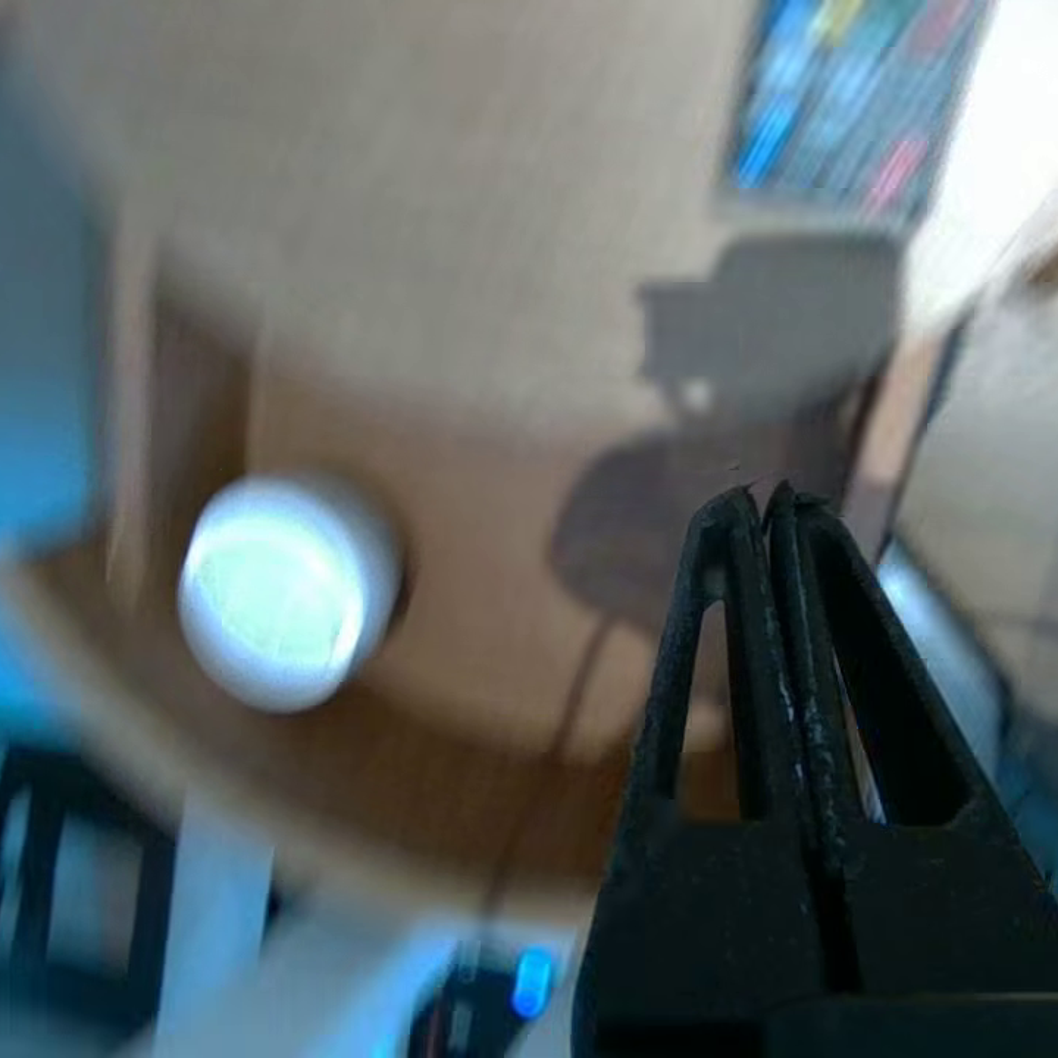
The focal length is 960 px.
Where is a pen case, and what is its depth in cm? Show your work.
Position in the image: (844, 105)
Endpoints: (744, 80), (950, 127)
Span in pixels = sqrt((950 - 744)**2 + (127 - 80)**2) = 211 px
Real span ~ 5.0 cm
Depth = focal length * real span / span in pixels = 960 * 5.0 / 211 = 22.7 cm
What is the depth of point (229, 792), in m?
0.342
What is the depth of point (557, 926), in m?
0.326
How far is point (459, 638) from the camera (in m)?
0.420
